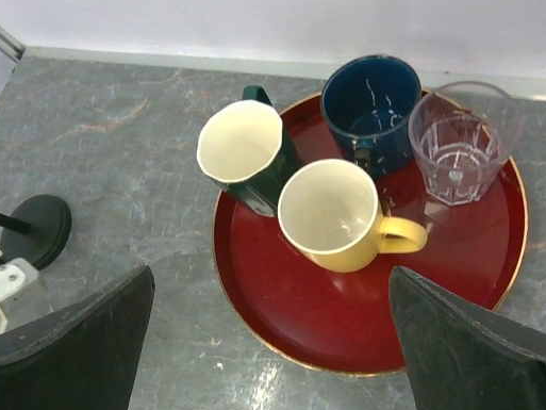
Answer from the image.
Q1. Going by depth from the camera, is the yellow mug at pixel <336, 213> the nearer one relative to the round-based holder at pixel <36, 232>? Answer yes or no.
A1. yes

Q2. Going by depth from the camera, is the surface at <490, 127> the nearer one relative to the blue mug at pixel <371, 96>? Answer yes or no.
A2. yes

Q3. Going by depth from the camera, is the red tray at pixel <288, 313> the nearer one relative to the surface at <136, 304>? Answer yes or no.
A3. no

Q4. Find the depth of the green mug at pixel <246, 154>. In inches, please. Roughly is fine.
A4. 15 inches

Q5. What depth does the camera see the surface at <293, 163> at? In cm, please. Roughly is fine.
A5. 38 centimeters

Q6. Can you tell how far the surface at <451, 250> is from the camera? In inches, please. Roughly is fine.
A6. 15 inches

